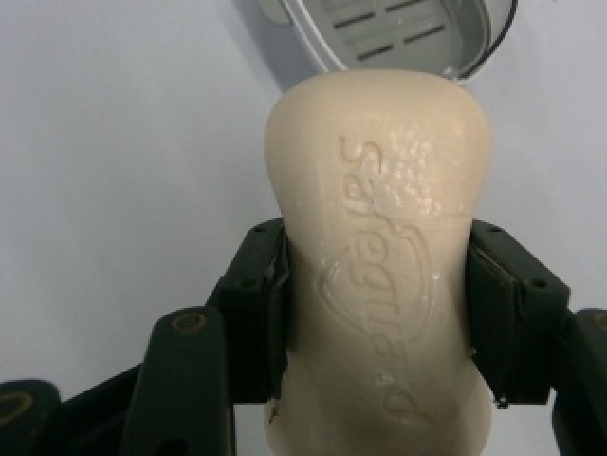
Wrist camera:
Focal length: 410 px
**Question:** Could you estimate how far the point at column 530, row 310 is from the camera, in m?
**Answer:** 0.067 meters

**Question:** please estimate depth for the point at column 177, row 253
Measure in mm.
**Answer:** 206 millimeters

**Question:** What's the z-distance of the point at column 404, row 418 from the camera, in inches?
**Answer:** 3.1 inches

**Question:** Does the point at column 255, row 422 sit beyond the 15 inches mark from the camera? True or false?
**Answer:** false

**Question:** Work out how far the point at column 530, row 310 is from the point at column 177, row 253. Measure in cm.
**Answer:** 17.1 centimeters

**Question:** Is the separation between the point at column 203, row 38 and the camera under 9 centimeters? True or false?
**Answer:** false

